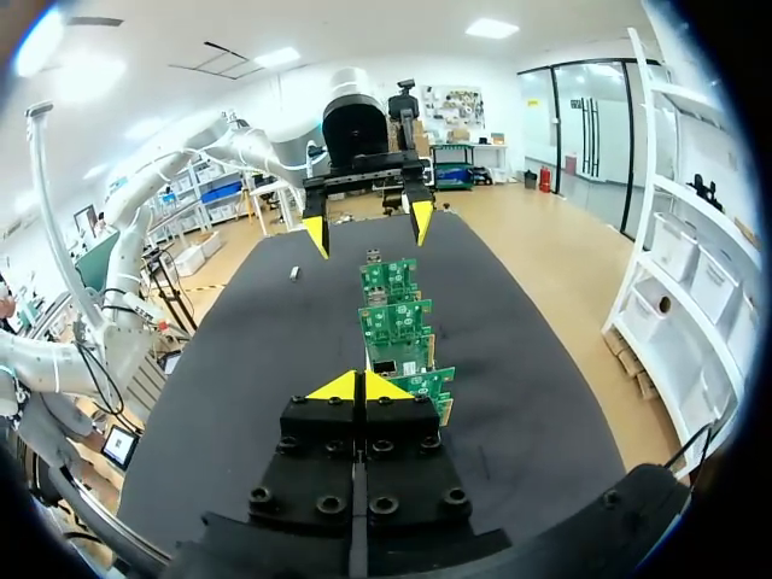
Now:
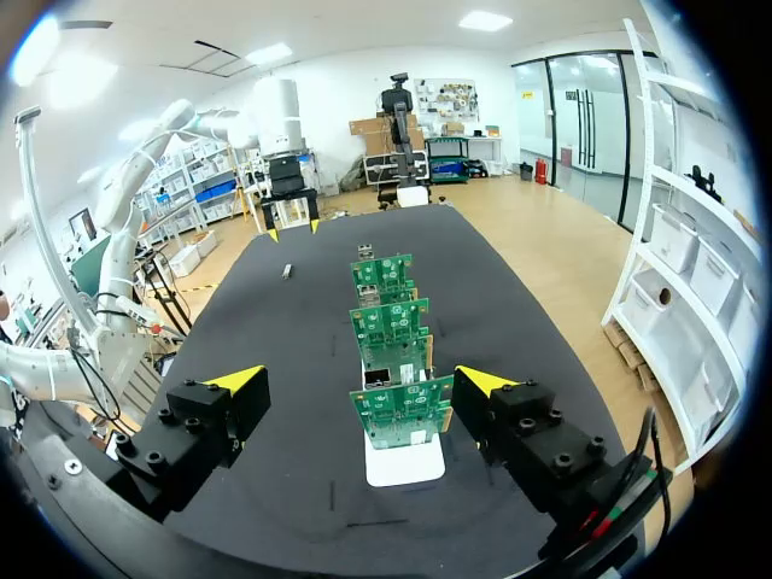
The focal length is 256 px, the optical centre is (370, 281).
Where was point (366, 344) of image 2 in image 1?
[372, 341]
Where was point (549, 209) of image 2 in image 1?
[552, 217]
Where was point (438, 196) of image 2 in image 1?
[442, 202]
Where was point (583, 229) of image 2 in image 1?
[585, 238]
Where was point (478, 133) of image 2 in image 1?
[483, 140]
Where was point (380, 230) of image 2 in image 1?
[385, 236]
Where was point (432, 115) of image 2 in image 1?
[438, 121]
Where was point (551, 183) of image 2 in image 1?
[555, 192]
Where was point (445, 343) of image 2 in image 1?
[447, 344]
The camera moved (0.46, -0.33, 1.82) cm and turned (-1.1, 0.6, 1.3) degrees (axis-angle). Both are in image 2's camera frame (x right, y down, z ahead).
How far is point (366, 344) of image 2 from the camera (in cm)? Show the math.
Same point in image 1: (372, 341)
Lens distortion: small
Without the rotation = (372, 341) rotated by (1.1, -0.6, -1.3) degrees = (371, 336)
Shift in y = 336 − 344 = -8 px, too small to triangulate
Depth ≈ 23.3 cm
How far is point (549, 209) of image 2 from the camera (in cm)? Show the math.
Same point in image 1: (552, 217)
Lens distortion: too large to triangulate
Depth ≈ 244.6 cm
